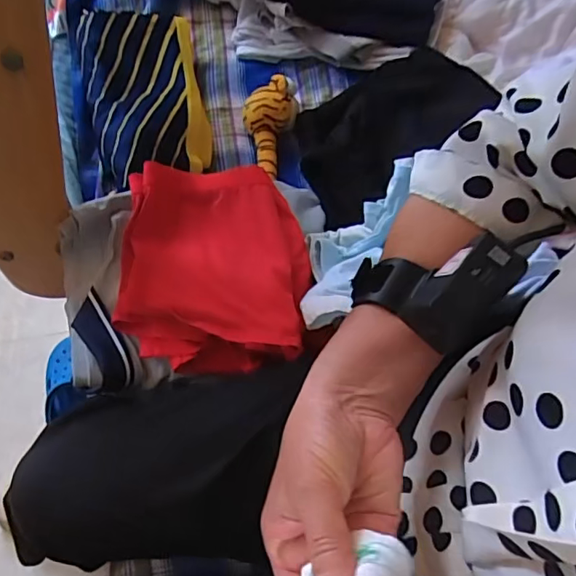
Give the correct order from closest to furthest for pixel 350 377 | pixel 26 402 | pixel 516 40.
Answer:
pixel 350 377, pixel 516 40, pixel 26 402

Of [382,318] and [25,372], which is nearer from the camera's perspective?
[382,318]

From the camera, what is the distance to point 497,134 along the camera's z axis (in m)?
0.326

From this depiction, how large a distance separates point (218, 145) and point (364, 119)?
172mm

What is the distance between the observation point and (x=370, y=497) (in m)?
0.279

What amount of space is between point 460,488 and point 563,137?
0.654ft

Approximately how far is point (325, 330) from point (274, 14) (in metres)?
0.463

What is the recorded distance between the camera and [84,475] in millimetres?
362

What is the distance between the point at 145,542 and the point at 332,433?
0.221 metres

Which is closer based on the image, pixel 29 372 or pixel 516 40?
pixel 516 40

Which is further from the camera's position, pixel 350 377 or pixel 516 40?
pixel 516 40

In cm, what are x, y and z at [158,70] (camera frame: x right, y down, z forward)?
(-16.7, -27.3, 64.8)

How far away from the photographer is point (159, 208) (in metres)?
0.514

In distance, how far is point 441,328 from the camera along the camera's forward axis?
0.275 m

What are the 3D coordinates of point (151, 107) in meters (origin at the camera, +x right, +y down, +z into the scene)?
(-0.164, -0.211, 0.598)

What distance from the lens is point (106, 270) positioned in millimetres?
528

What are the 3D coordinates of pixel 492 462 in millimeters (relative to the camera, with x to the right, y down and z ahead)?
(101, 90, 273)

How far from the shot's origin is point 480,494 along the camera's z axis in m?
0.273

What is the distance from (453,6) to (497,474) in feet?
2.202

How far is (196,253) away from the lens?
0.512 meters

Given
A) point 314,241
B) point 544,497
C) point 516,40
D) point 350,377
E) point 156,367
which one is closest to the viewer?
point 544,497

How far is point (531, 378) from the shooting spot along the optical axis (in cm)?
25.1

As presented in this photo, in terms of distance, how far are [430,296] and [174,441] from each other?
0.224 meters
